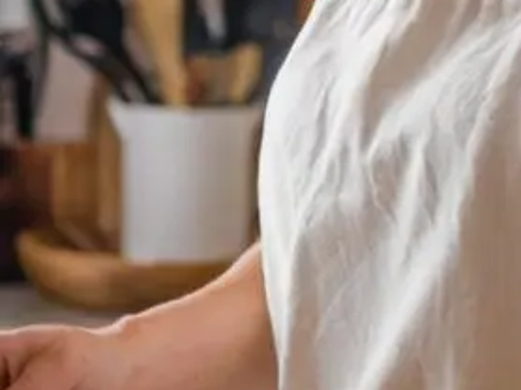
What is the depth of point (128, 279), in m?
2.56
